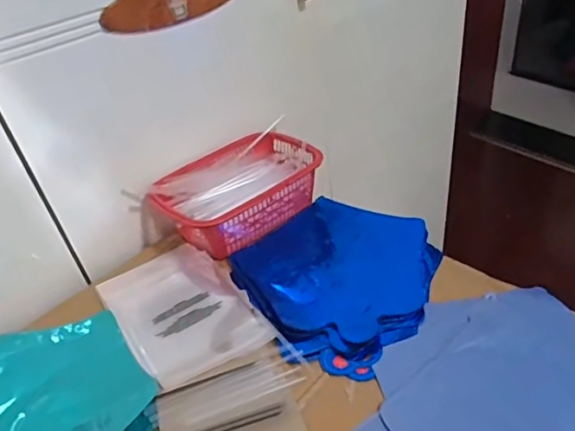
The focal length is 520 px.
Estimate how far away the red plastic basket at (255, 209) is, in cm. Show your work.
Edge pixels: (177, 232), (320, 151)
Real size ≈ 22.6 cm
Apparent size = √((320 - 177)² + (232 - 151)²) = 164 px
Depth = focal length · real size / apparent size = 520 · 22.6 / 164 = 71.7 cm
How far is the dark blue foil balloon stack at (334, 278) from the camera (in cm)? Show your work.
Edge pixels: (251, 245), (372, 378)
Real size ≈ 21.9 cm
Apparent size = √((372 - 251)² + (378 - 245)²) = 180 px
Depth = focal length · real size / apparent size = 520 · 21.9 / 180 = 63.3 cm
